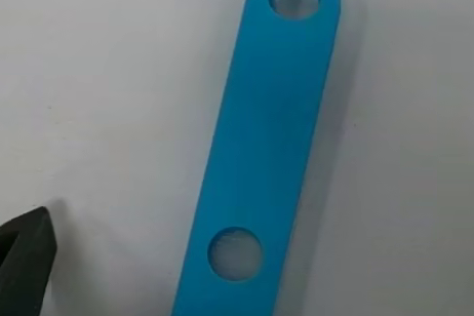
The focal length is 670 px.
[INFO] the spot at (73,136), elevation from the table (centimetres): 0.0
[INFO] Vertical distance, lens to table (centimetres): 13.1
